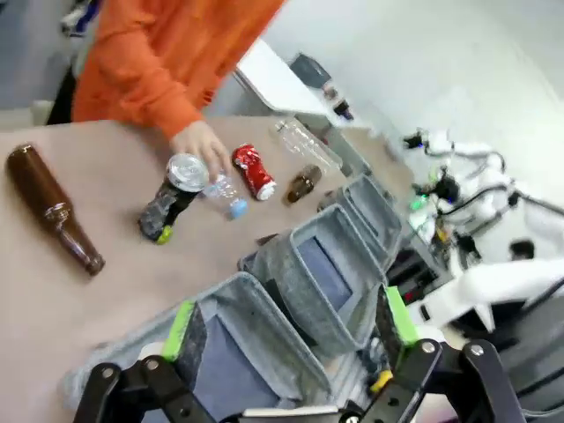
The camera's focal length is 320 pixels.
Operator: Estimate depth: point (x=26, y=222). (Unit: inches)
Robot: 12.0
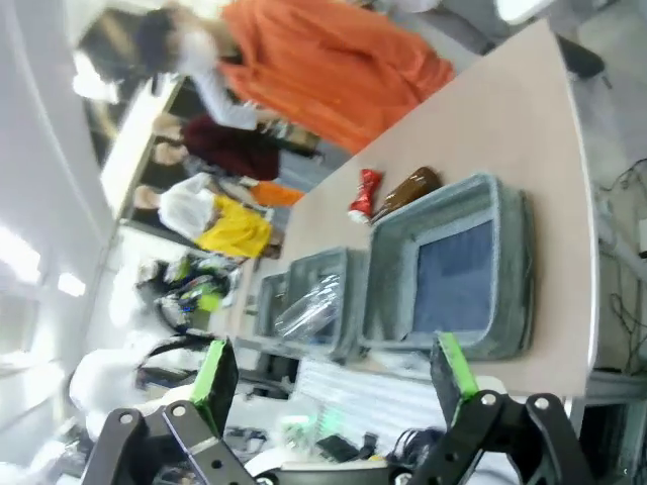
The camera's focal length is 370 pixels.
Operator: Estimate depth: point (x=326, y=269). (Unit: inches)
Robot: 37.3
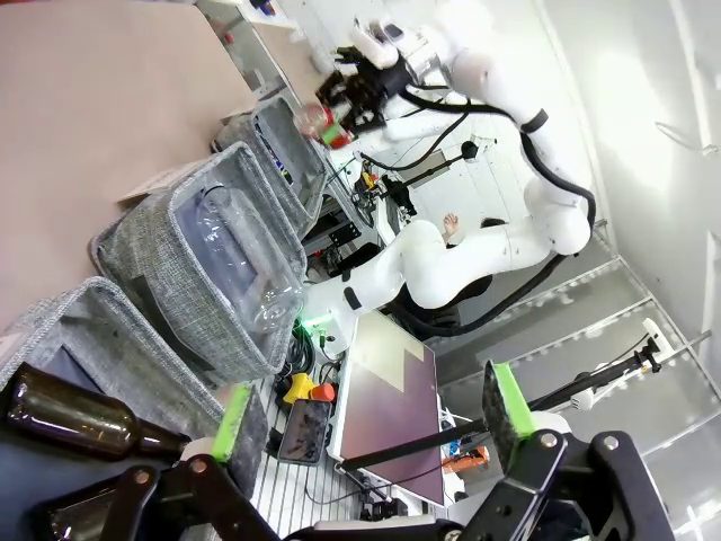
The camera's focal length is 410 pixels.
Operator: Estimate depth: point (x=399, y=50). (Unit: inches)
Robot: 22.2
